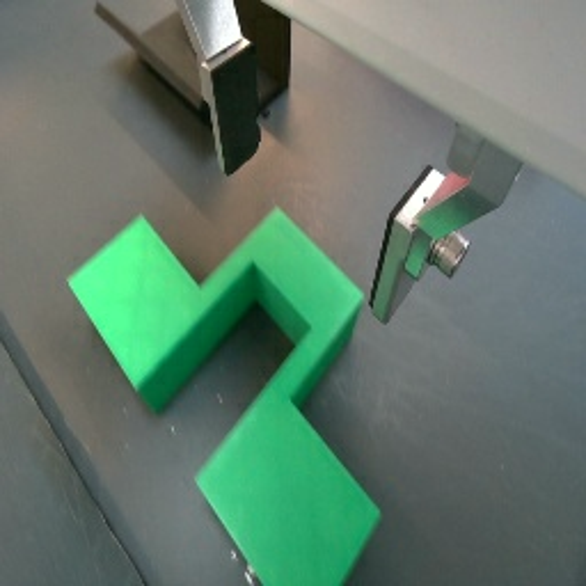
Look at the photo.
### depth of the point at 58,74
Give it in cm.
approximately 28.7cm

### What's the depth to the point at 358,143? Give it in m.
approximately 0.263m

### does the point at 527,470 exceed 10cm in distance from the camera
yes

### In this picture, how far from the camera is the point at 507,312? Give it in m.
approximately 0.211m

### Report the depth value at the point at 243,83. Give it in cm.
approximately 16.4cm

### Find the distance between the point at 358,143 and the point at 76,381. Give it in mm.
approximately 216mm

